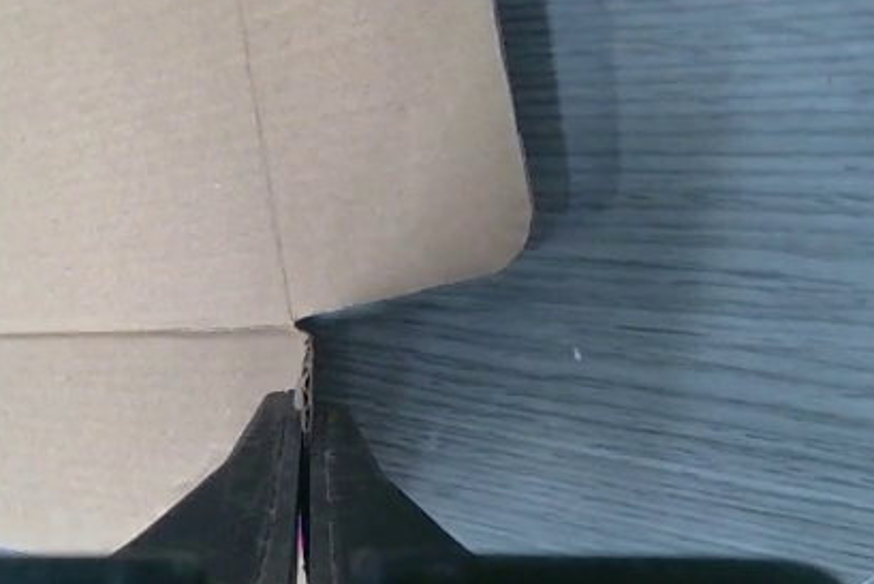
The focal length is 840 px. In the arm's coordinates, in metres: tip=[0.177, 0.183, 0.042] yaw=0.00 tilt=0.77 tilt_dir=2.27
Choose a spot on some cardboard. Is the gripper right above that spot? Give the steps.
Cardboard: pixel (41, 103)
Going straight down, the gripper lands at: (379, 370)
Offset right in the image ≈ -0.090 m
Offset up in the image ≈ 0.050 m
Image right, in the arm's axes = (cos(yaw), sin(yaw)) = (cos(0.00), sin(0.00)) = (1.000, 0.000)
Image up, in the arm's axes = (-sin(yaw), cos(yaw)) = (0.000, 1.000)
Move = offset right * image right + offset up * image up = -0.090 * (1.000, 0.000) + 0.050 * (0.000, 1.000) = (-0.090, 0.050) m
Target = tip + move = (0.177, 0.183) + (-0.090, 0.050) = (0.087, 0.233) m
Length of the move = sqrt((-0.090)^2 + 0.050^2) = 0.103 m
Lined up (within 0.02 m)? 0.103 >= 0.02, so no
